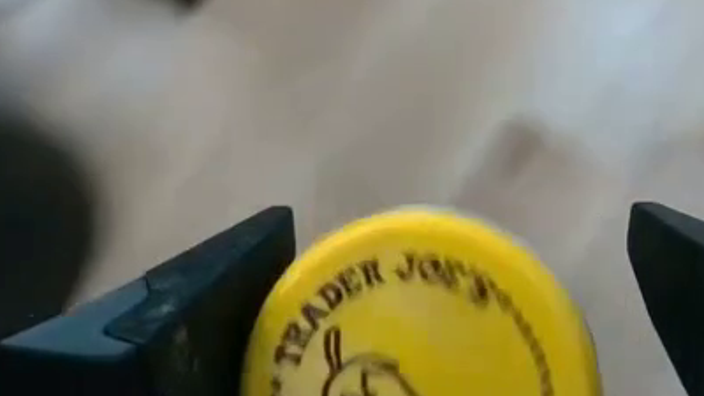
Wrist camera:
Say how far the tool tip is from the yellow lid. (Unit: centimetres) about 3.9 centimeters
